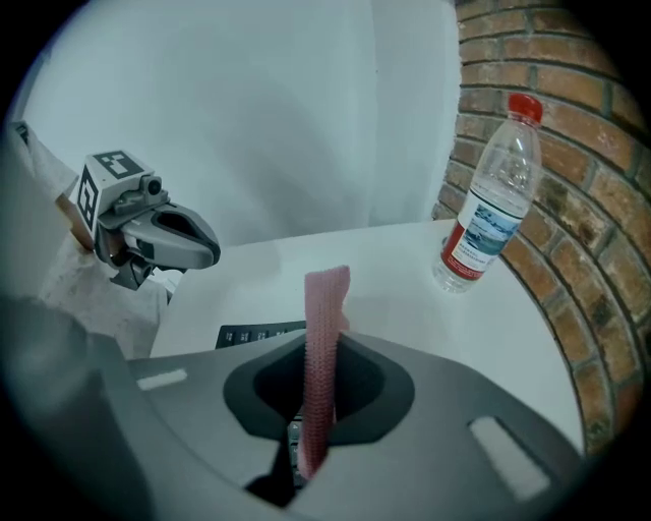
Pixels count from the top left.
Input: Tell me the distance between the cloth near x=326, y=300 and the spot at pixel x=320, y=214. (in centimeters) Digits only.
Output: 36.4
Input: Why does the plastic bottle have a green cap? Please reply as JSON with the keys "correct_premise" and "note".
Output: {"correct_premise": false, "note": "The bottle's cap is red, not green."}
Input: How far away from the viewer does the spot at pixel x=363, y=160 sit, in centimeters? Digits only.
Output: 32.2
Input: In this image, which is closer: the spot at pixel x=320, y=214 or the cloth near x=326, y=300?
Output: cloth near x=326, y=300
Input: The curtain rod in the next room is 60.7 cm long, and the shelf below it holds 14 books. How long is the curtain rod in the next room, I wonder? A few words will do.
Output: 60.7 cm long
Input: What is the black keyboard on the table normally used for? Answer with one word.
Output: Typing
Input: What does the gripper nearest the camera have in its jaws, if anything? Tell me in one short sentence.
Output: It is holding a pink textured cloth.
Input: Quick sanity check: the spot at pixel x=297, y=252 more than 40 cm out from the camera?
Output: no
